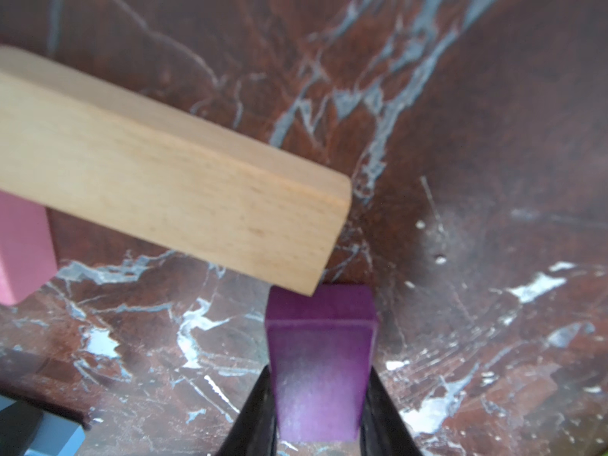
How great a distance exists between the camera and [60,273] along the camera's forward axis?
0.093 m

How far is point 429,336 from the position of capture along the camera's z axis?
0.082 m

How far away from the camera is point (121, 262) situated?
8.6 centimetres

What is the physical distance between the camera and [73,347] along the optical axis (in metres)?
0.117

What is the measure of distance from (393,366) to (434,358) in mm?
14

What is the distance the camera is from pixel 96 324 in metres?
0.105

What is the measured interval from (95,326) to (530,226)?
14.9 cm

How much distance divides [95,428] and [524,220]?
23.5 cm

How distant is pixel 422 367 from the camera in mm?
90

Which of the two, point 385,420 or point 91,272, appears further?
point 91,272

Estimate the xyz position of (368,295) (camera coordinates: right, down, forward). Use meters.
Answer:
(0.018, 0.017, 0.071)

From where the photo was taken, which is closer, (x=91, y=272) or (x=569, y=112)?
(x=569, y=112)

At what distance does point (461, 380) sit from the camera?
9.1 centimetres

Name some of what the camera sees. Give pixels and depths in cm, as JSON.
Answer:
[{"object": "purple block", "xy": [319, 363], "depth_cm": 7.1}]

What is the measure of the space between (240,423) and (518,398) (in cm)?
10.0

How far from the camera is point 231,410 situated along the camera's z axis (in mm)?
126

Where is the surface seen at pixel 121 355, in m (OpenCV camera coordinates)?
(-0.078, 0.051, 0.115)
